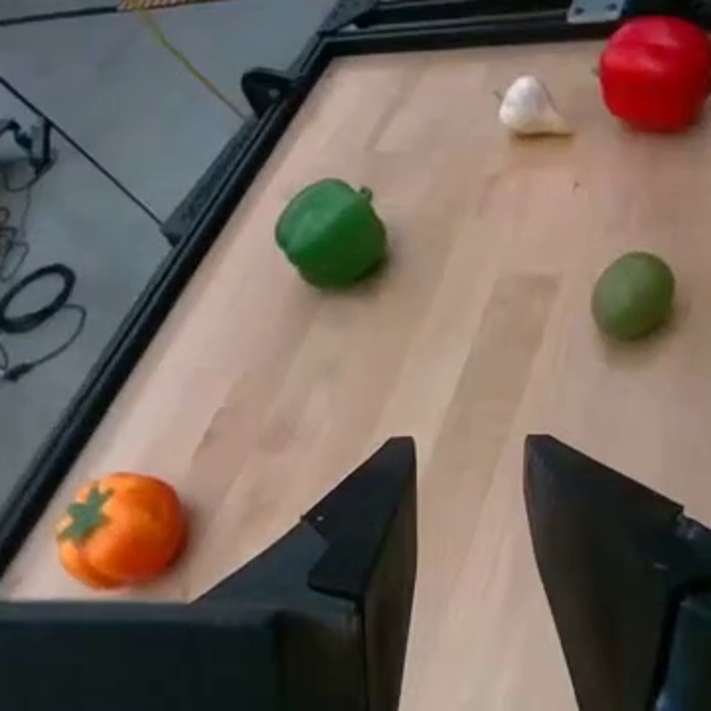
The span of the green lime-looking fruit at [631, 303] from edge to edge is 5.7 centimetres.
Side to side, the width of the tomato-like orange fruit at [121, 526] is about 8.2 centimetres.
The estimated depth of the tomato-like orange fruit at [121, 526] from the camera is 41.5 centimetres.
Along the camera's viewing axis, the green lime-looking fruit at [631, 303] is 40.8 centimetres out.
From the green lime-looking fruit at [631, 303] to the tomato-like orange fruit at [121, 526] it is 35.9 centimetres.
